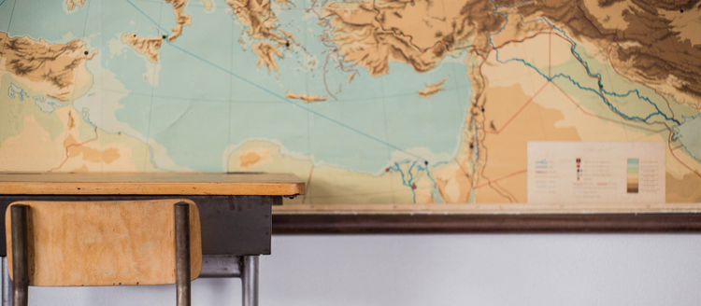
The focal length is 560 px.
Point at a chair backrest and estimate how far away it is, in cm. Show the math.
Pixel: (104, 242)
Edges: (8, 243), (201, 242)
Size in pixels = √((201 − 8)² + (243 − 242)²) = 193 px
Actual size ≈ 36.6 cm
Depth = focal length × actual size / size in pixels = 560 × 36.6 / 193 = 106.2 cm
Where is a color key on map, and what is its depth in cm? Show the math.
Pixel: (595, 173)
Edges: (527, 172), (665, 173)
Size in pixels = √((665 − 527)² + (173 − 172)²) = 138 px
Actual size ≈ 38.9 cm
Depth = focal length × actual size / size in pixels = 560 × 38.9 / 138 = 157.9 cm
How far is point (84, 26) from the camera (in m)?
1.522
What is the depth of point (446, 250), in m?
1.616
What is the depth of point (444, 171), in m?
1.575
